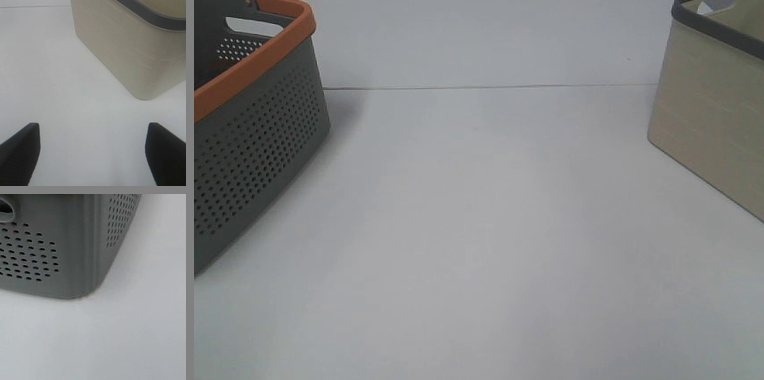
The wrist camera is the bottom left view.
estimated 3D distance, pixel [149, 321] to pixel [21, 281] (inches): 5.5
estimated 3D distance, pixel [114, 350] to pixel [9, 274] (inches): 5.2
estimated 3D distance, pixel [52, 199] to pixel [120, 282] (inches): 6.8
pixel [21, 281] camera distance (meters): 0.415
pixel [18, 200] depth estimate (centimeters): 30.3
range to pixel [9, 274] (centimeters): 41.1
